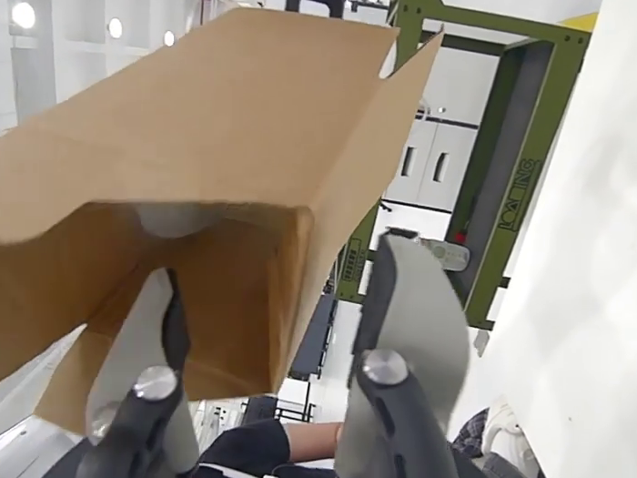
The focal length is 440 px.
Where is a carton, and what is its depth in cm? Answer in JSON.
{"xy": [270, 124], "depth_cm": 12.0}
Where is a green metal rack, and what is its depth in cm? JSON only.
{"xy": [538, 70], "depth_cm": 87.9}
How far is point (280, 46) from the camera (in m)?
0.153
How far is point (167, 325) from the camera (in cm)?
10.6
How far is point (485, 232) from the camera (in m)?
1.027
